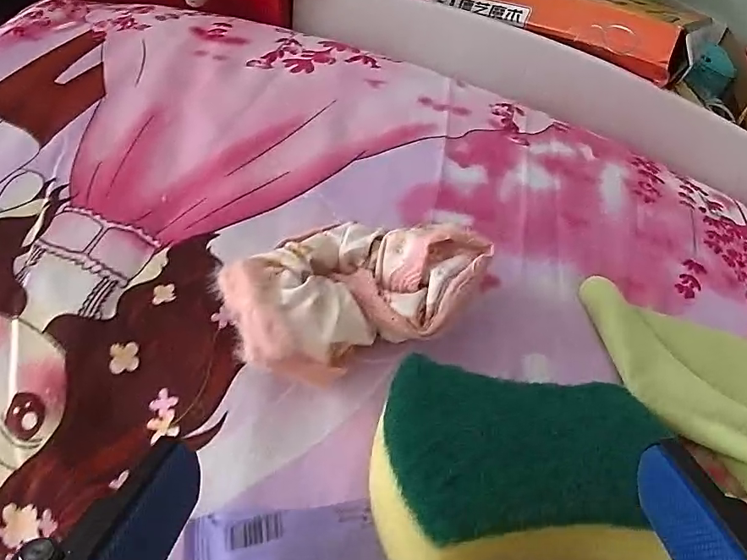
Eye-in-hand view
Input: The sponge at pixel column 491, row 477 doesn't move. Which direction in the frame, up or down, does the cloth at pixel column 344, row 286 have to travel to reach it?
Output: Down
Input: Tell me whether the cloth at pixel column 344, row 286 has to head closer to the camera or farther from the camera to reach the sponge.
Output: Closer
Input: Pretend the robot grabs the sponge and brings it to the cloth at pixel column 344, row 286. Does the gripper carry it left or right in the frame?
Output: Left
